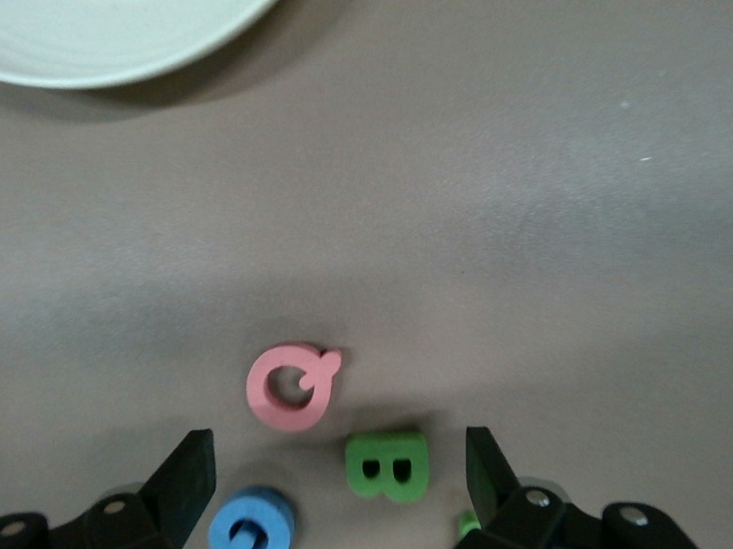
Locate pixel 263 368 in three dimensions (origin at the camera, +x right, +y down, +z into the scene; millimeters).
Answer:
(-40, 35, 168)

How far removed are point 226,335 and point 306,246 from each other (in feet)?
0.156

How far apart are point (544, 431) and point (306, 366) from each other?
9.6 centimetres

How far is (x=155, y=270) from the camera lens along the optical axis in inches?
6.87

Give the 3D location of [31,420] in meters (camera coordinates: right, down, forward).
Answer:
(-0.137, 0.059, 0.178)

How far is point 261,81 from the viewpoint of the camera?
17.0cm

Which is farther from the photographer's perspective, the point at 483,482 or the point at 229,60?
the point at 229,60

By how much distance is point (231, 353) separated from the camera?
0.575ft

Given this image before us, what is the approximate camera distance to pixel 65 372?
0.177m

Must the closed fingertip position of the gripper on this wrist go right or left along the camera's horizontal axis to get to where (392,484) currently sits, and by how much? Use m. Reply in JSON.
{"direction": "right", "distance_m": 0.019}

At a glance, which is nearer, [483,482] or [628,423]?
[483,482]

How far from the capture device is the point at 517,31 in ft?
0.547

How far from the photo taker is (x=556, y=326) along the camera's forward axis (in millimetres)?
171

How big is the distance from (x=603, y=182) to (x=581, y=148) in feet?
0.051

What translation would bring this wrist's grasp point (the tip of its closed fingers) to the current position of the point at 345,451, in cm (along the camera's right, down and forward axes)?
(0.2, 0.6, 0.2)

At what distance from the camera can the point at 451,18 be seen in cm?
16.7

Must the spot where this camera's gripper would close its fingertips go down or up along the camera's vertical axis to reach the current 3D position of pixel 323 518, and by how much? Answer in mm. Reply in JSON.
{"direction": "down", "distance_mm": 38}

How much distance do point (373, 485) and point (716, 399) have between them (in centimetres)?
13.6

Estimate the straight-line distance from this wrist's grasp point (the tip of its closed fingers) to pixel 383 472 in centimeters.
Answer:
2.1

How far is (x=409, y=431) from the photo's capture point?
173 mm

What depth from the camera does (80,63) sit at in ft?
0.513

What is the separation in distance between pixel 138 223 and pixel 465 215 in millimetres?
128

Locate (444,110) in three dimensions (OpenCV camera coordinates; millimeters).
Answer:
(29, -63, 168)

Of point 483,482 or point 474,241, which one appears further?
point 474,241

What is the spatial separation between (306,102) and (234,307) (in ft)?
0.277
